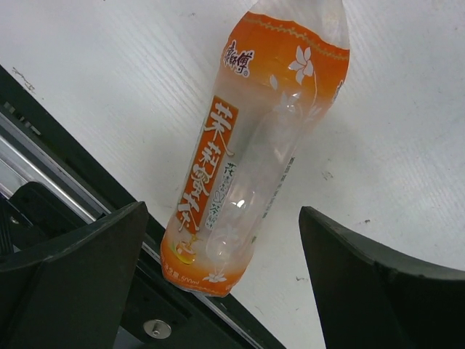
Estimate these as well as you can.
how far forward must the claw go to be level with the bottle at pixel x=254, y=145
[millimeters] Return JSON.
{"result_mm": 22}

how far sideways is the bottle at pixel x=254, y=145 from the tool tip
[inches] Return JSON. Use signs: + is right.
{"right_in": 0.6}

